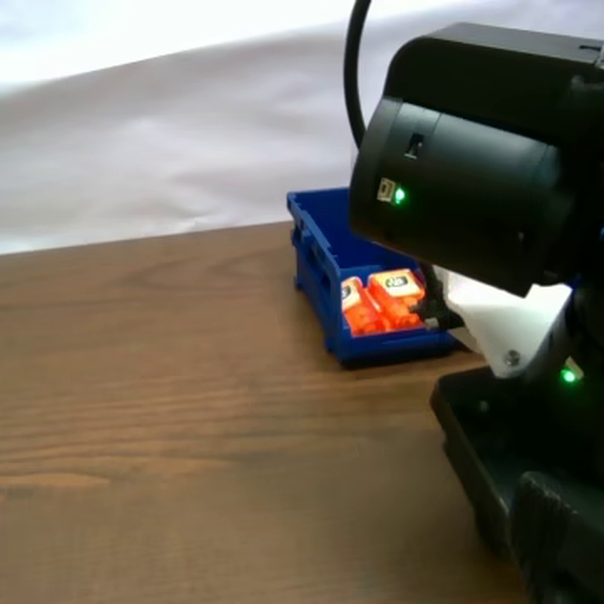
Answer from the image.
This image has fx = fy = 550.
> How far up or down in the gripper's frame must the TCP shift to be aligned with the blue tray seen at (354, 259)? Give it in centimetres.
Down: 12.1 cm.
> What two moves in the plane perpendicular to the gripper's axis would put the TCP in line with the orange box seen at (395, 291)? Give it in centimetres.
Right: 10.1 cm, down: 10.3 cm.
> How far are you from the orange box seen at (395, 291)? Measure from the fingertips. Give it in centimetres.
Around 34.4 cm.
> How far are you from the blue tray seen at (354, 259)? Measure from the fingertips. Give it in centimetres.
Around 44.5 cm.
